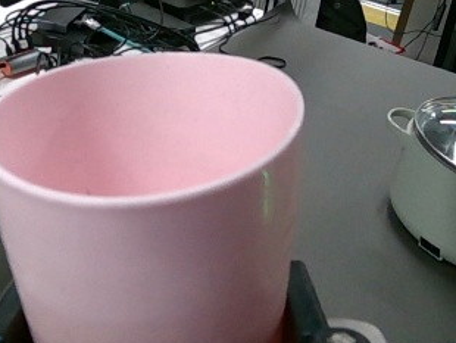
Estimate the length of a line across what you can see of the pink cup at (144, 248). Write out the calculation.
Real span ≈ 5.5 cm
Edge pixels: (5, 248), (290, 248)
Span in the image = 290 − 5 = 285 px
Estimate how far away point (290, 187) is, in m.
0.108
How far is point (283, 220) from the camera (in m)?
0.109
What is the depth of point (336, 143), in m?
0.929
